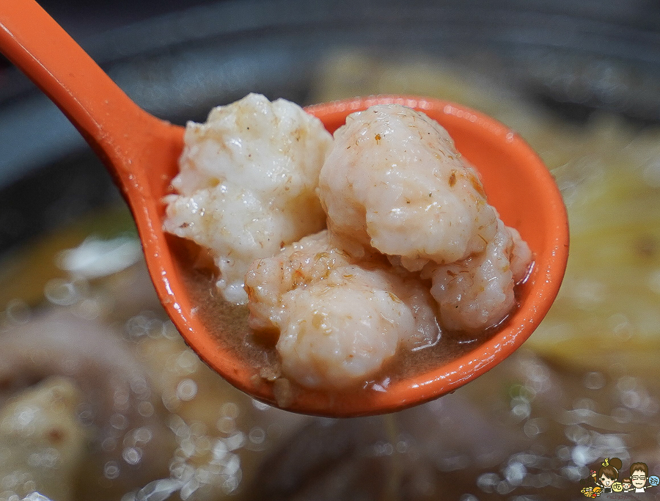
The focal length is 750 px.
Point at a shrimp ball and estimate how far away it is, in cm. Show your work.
Location: (248, 185)
Edges: (218, 286), (285, 101)
Size in pixels = sqrt((285 - 218)**2 + (286 - 101)**2) = 197 px
Actual size ~ 3.2 cm
Distance from the camera = focal length * actual size / size in pixels = 750 * 3.2 / 197 = 12.2 cm
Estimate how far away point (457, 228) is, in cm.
10.5
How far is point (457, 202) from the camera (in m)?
0.106
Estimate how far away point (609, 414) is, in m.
0.162
